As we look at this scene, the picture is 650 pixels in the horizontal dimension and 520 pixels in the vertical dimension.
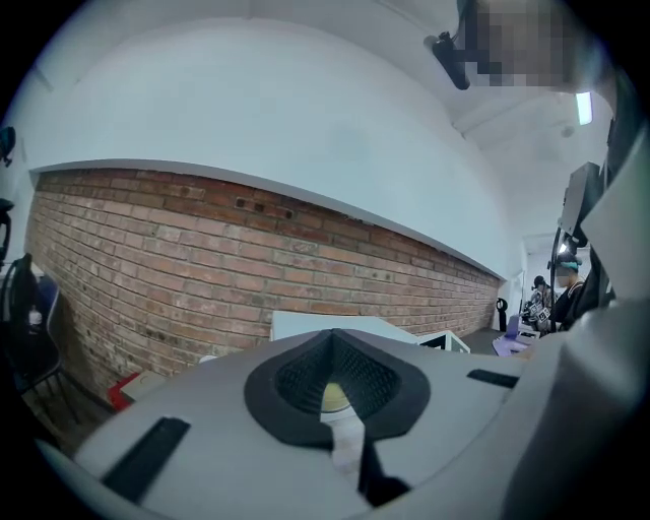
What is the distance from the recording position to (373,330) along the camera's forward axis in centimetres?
49.7

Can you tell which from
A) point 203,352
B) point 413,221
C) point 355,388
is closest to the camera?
point 355,388

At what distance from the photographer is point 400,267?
798 mm

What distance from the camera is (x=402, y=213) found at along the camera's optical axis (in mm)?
631

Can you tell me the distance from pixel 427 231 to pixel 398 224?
7.75 inches

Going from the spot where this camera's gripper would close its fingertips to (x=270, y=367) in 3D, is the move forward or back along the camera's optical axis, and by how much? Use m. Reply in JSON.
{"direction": "back", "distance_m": 0.048}

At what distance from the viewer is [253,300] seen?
0.541 meters

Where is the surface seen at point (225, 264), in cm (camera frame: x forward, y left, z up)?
(51.2, 37.7, -2.8)

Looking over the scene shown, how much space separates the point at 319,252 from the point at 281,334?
0.360 meters

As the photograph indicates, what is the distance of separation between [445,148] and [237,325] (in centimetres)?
172.8

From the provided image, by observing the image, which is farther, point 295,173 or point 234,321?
point 234,321

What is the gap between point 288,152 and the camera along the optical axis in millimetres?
465

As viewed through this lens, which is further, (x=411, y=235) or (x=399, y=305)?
(x=399, y=305)

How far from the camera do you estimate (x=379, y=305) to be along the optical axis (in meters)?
0.737

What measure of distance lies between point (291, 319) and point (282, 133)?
0.665 metres

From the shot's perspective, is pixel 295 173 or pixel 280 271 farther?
pixel 280 271

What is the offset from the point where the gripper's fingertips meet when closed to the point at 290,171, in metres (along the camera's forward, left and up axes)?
(0.356, 0.128, 0.341)

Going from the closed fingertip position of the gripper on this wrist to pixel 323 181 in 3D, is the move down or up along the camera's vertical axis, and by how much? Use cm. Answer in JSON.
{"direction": "up", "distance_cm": 32.0}

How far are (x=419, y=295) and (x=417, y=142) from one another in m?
0.950

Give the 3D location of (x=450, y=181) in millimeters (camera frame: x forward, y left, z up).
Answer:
(838, -864, 533)

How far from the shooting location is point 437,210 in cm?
73.8

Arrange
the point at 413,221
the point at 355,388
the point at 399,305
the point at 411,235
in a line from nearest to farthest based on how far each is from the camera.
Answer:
the point at 355,388 < the point at 413,221 < the point at 411,235 < the point at 399,305

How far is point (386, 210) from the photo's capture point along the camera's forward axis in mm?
597

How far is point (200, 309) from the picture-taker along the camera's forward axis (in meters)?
0.468

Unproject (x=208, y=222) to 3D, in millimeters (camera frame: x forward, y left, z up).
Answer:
(493, 451, 131)

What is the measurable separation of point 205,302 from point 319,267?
471 millimetres

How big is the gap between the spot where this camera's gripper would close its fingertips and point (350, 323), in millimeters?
483
